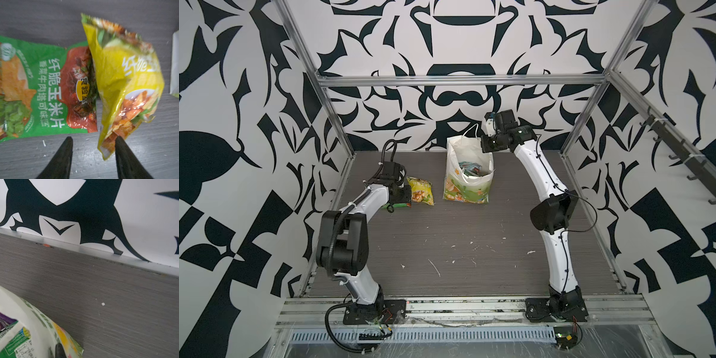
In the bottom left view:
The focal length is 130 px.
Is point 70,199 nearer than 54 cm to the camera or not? Yes.
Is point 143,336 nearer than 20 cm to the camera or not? No.
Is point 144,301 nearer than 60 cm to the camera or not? Yes.
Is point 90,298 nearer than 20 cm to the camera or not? No.
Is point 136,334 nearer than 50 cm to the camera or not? Yes.
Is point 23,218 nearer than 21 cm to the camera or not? No.
